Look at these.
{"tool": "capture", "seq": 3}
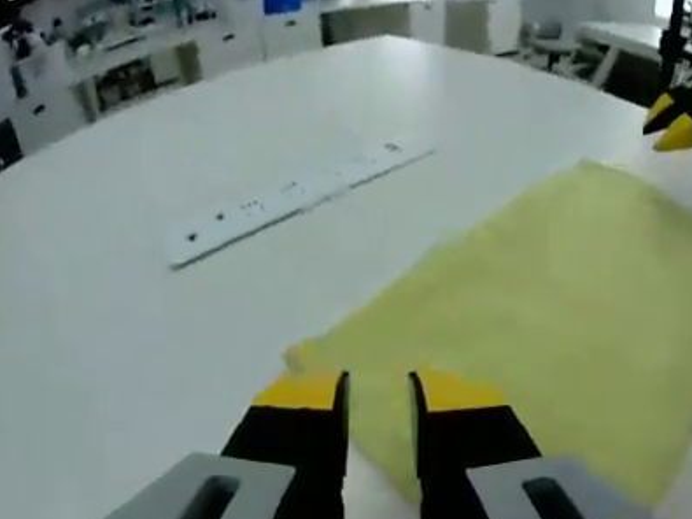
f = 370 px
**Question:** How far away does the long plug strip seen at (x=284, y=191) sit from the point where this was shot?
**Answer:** 35.1 cm.

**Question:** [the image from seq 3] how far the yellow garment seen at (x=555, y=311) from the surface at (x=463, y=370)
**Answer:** 7.7 cm.

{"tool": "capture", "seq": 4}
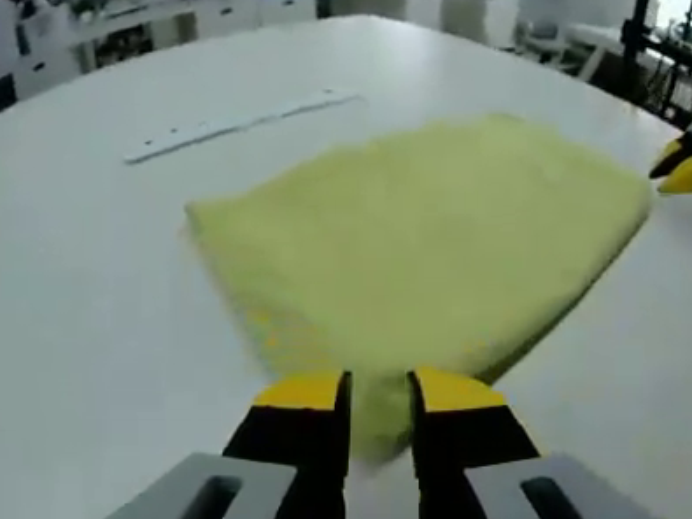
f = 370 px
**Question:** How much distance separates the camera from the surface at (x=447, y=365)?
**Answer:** 16.6 cm.

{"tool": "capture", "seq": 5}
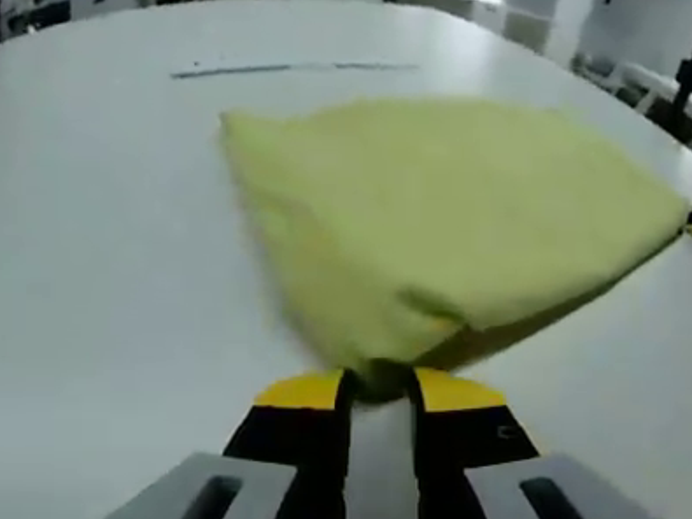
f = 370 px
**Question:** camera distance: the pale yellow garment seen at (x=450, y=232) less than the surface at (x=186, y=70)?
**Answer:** Yes.

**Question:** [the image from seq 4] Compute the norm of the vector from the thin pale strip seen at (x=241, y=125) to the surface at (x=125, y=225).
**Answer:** 17.7 cm.

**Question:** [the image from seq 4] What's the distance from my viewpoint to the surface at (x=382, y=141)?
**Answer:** 32.5 cm.

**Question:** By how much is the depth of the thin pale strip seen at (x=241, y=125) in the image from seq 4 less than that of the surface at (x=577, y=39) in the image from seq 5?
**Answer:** 258.1 cm.

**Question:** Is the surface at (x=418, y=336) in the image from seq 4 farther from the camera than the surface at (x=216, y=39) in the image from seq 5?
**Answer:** No.

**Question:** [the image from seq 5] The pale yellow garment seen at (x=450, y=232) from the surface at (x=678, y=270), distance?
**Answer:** 18.6 cm.

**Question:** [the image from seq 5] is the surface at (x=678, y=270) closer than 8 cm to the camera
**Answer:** No.

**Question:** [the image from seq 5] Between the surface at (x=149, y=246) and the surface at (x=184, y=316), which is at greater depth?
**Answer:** The surface at (x=149, y=246).

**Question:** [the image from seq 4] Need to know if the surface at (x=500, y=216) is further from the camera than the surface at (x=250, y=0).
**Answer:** No.

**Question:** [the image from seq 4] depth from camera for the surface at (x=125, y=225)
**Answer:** 25.6 cm.

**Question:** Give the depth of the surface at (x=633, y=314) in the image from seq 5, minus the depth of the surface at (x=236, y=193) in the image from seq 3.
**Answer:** -20.3 cm.

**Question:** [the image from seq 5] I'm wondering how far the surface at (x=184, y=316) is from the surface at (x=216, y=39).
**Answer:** 44.4 cm.

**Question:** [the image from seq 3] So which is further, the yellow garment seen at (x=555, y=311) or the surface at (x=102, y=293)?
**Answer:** The surface at (x=102, y=293).

